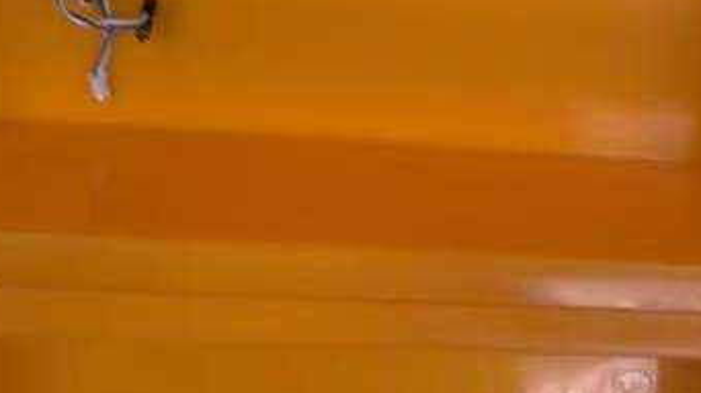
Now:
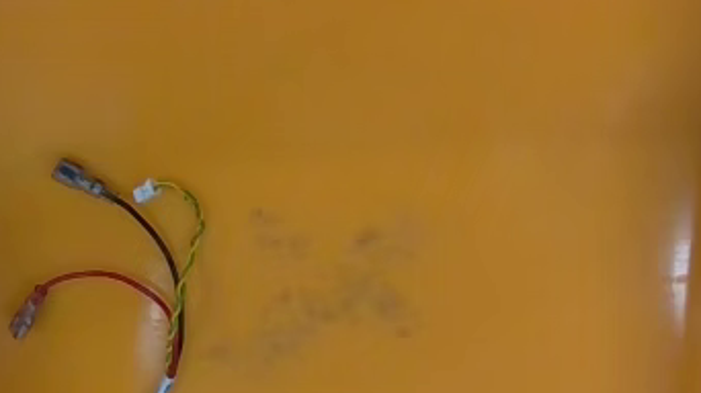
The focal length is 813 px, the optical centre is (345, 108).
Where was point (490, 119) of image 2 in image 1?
out of view
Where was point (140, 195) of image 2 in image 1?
out of view
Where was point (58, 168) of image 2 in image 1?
out of view
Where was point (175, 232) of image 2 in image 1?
out of view
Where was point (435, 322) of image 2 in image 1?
out of view
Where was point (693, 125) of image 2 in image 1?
out of view
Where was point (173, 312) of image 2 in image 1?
out of view
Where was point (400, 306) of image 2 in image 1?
out of view
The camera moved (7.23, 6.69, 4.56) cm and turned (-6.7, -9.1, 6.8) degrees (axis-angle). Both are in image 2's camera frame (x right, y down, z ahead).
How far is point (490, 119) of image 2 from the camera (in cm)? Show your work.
Same point in image 1: out of view, so can't triangulate
Estimated depth ~ 25.8 cm
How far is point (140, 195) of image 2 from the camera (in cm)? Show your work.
Same point in image 1: out of view, so can't triangulate
Estimated depth ~ 27.0 cm
